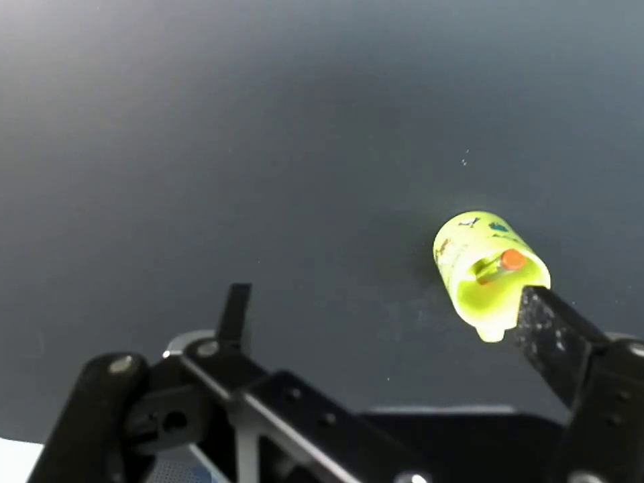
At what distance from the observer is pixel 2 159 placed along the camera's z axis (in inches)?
20.02

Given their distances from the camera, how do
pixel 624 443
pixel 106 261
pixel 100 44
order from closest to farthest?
pixel 624 443 → pixel 100 44 → pixel 106 261

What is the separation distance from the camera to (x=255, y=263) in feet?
1.83

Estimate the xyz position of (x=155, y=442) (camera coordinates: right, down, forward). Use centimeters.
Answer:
(-3.8, 4.7, 11.2)

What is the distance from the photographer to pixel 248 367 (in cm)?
10.7

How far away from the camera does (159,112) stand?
48.8 centimetres

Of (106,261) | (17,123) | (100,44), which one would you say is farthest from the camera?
(106,261)

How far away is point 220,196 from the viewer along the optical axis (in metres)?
0.53

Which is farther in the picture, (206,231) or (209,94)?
(206,231)

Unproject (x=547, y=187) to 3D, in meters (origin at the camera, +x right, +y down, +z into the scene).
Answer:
(0.231, -0.056, 0.521)

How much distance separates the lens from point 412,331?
59.8cm

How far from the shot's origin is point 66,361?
62.2cm

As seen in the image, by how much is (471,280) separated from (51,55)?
0.48 metres

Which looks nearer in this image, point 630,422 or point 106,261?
point 630,422

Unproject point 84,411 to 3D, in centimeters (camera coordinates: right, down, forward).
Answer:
(-4.5, 3.2, 9.1)

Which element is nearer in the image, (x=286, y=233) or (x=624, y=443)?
(x=624, y=443)

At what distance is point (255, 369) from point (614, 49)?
19.66 inches

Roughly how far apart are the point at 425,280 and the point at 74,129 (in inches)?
16.23

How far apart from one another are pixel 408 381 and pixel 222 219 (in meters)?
0.31

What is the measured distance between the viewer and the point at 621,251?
0.55m

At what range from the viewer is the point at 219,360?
0.11 m

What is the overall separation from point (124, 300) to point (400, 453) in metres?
0.57

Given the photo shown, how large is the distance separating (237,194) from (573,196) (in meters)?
0.35
